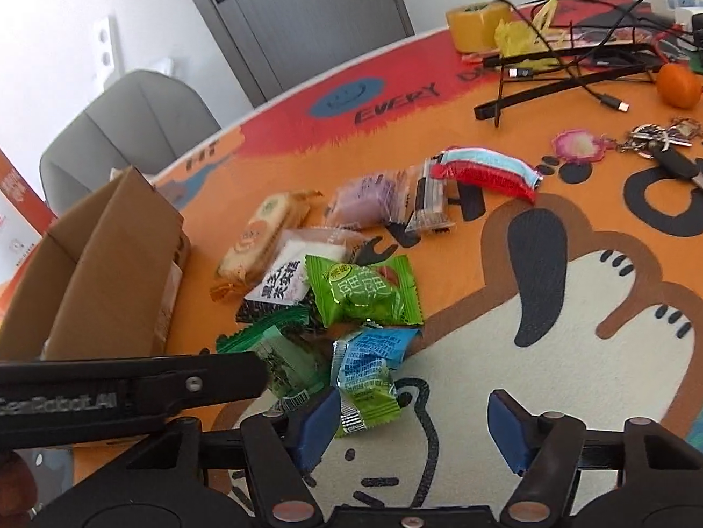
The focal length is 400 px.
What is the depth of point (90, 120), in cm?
69.3
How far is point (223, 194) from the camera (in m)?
0.377
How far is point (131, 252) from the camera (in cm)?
24.1
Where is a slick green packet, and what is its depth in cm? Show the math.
Position in the image: (381, 292)
Endpoints: (313, 291), (416, 288)
Size in pixels = sqrt((416 - 313)^2 + (291 - 288)^2) = 103 px
Real size: about 5.6 cm
Depth = focal length * real size / size in pixels = 400 * 5.6 / 103 = 21.7 cm
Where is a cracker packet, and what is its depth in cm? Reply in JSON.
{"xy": [244, 263], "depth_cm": 25.5}
